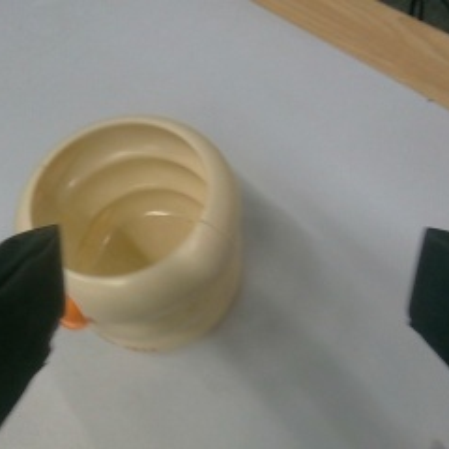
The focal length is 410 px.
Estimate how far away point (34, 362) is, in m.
0.077
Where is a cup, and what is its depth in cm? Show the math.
Position in the image: (133, 188)
Opposite edges: (89, 127), (191, 340)
Size in the image = sqrt((191 - 89)^2 + (340 - 127)^2) = 236 px
True size ≈ 12.2 cm
Depth = focal length * true size / size in the image = 410 * 12.2 / 236 = 21.2 cm
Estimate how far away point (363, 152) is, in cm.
28.6
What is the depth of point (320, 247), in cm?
25.7
